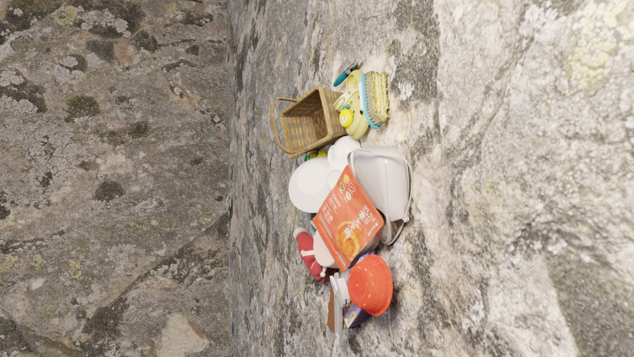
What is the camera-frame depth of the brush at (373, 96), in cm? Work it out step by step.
Opposite edges: (372, 71), (376, 129)
Actual size parallel to the image plane: about 13.7 cm
Apparent size = sqrt((376 - 372)^2 + (129 - 71)^2) = 58 px
Focal length: about 450 px
Distance from the camera = focal length * actual size / apparent size = 450 * 13.7 / 58 = 106.3 cm
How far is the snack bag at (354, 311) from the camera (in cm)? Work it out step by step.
Opposite edges: (361, 256), (356, 326)
Actual size parallel to the image plane: about 16.7 cm
Apparent size = sqrt((361 - 356)^2 + (326 - 256)^2) = 70 px
Distance from the camera = focal length * actual size / apparent size = 450 * 16.7 / 70 = 107.4 cm
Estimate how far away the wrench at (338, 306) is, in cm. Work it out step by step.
Opposite edges: (336, 273), (343, 347)
Actual size parallel to the image plane: about 18.0 cm
Apparent size = sqrt((343 - 336)^2 + (347 - 273)^2) = 74 px
Distance from the camera = focal length * actual size / apparent size = 450 * 18.0 / 74 = 109.5 cm
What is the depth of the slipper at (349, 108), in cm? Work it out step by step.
Opposite edges: (349, 73), (358, 139)
Actual size parallel to the image plane: about 17.0 cm
Apparent size = sqrt((358 - 349)^2 + (139 - 73)^2) = 67 px
Distance from the camera = focal length * actual size / apparent size = 450 * 17.0 / 67 = 114.2 cm
